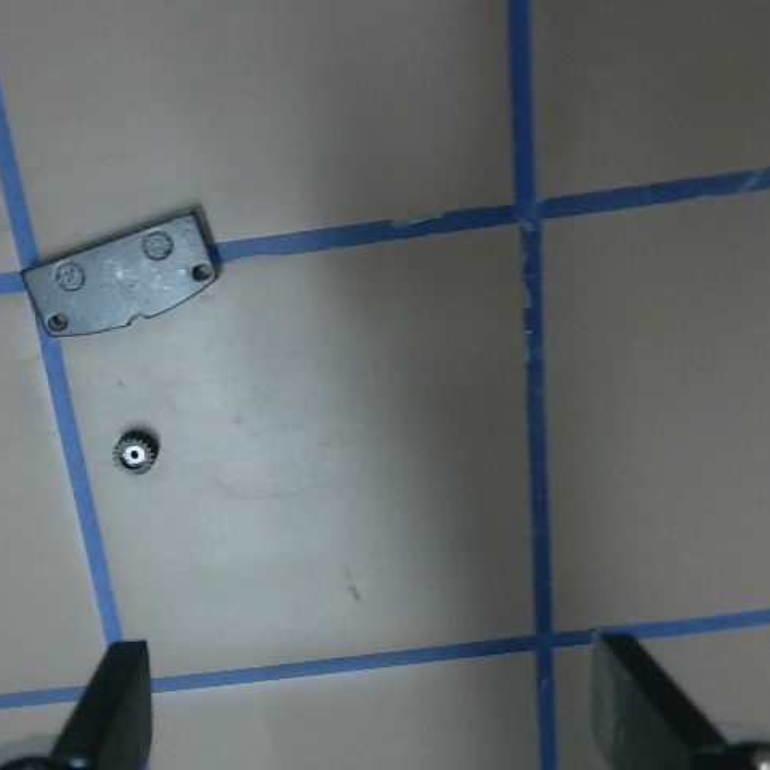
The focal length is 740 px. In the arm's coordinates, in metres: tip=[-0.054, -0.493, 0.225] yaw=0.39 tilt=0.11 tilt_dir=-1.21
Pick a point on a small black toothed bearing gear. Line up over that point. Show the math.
Small black toothed bearing gear: at (135, 453)
Spot straight below the gripper: (336, 401)
Offset right in the image ≈ -0.104 m
Offset up in the image ≈ -0.025 m
Image right, in the arm's axes = (cos(yaw), sin(yaw)) = (cos(0.39), sin(0.39)) = (0.925, 0.380)
Image up, in the arm's axes = (-sin(yaw), cos(yaw)) = (-0.380, 0.925)
Move = offset right × image right + offset up × image up = -0.104 × (0.925, 0.380) + (-0.025) × (-0.380, 0.925) = (-0.087, -0.063) m
Goal = tip + move = (-0.054, -0.493) + (-0.087, -0.063) = (-0.141, -0.556) m
Distance to move = √((-0.087)² + (-0.063)²) = 0.107 m
Already lined up (within 0.02 m)? 0.107 ≥ 0.02, so no
